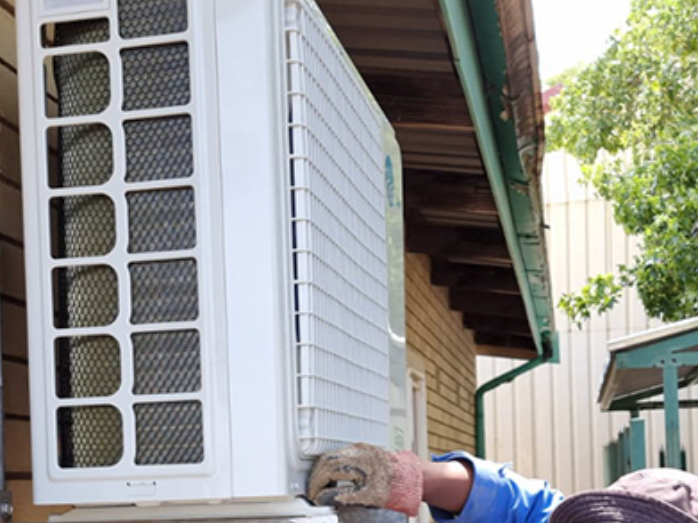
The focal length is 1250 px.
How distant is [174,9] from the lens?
2.07 metres

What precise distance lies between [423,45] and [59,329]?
280 cm

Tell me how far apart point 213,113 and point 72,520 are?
75 centimetres

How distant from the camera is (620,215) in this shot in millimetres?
9955

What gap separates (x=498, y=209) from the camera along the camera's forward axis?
6.42 metres

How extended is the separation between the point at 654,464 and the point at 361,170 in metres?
11.0

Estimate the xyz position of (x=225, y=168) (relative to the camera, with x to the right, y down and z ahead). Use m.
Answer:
(-0.20, -0.15, 2.03)

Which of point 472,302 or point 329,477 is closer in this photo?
point 329,477

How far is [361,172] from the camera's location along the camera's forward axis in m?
2.74

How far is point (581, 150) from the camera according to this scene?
15.8 m

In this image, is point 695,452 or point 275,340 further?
point 695,452

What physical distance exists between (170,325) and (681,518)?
107 centimetres

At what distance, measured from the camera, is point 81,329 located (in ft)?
6.69

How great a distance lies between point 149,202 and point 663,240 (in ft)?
27.3

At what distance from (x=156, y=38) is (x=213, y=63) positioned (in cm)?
11

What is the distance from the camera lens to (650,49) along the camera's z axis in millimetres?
14909

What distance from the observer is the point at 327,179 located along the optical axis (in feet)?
7.58

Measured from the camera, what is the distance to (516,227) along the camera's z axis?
730 cm

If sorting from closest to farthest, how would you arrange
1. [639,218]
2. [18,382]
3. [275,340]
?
[275,340] < [18,382] < [639,218]

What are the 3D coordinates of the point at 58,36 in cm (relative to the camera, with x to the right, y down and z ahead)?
(-50, -38, 215)

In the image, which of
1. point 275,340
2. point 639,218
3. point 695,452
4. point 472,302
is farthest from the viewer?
point 695,452

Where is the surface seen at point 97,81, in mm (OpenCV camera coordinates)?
(-423, -302, 2108)
